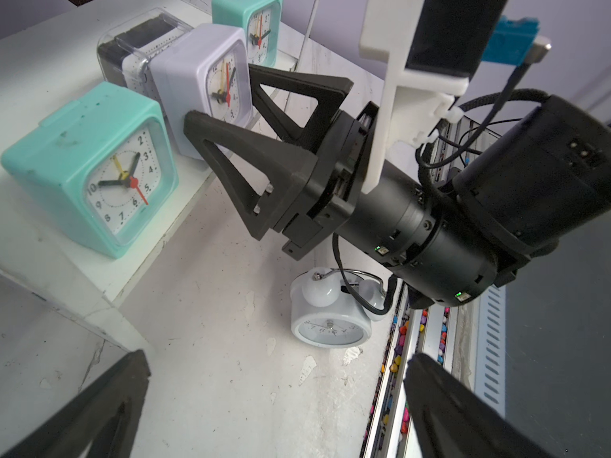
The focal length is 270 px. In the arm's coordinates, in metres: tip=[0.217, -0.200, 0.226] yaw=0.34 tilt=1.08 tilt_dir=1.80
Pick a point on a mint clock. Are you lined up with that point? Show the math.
Mint clock: pixel (93, 165)
Where the gripper would land if lowered straight down: (238, 395)
Offset right in the image ~ -0.079 m
Offset up in the image ~ 0.064 m
Image right, in the arm's axes = (cos(yaw), sin(yaw)) = (cos(0.34), sin(0.34)) = (0.943, 0.333)
Image up, in the arm's axes = (-sin(yaw), cos(yaw)) = (-0.333, 0.943)
Move = offset right * image right + offset up * image up = -0.079 * (0.943, 0.333) + 0.064 * (-0.333, 0.943) = (-0.096, 0.034) m
New position = tip + move = (0.217, -0.200) + (-0.096, 0.034) = (0.121, -0.166) m
Length of the move = sqrt((-0.096)**2 + 0.034**2) = 0.102 m
Lined up (within 0.02 m)? 0.102 >= 0.02, so no
